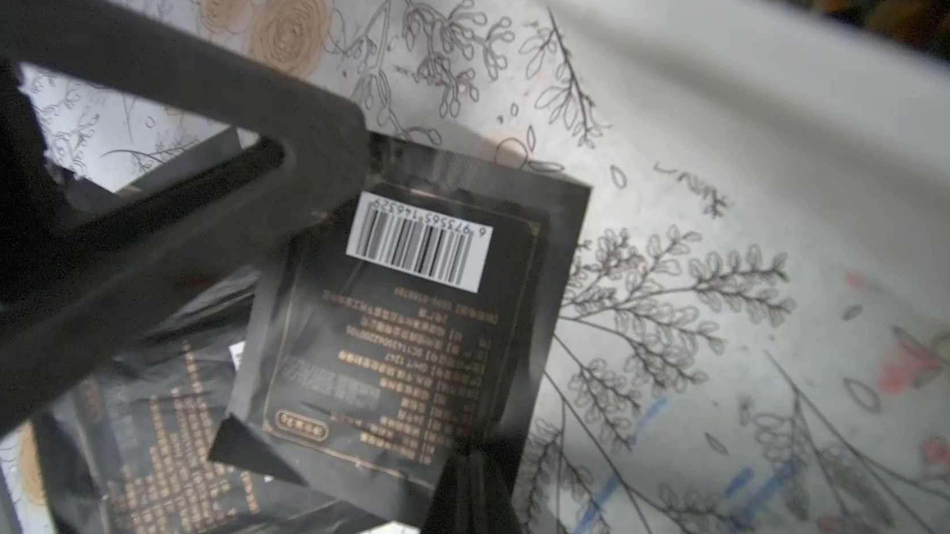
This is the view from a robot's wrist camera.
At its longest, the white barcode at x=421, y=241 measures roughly 35 millimeters.
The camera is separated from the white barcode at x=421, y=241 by 98 millimeters.
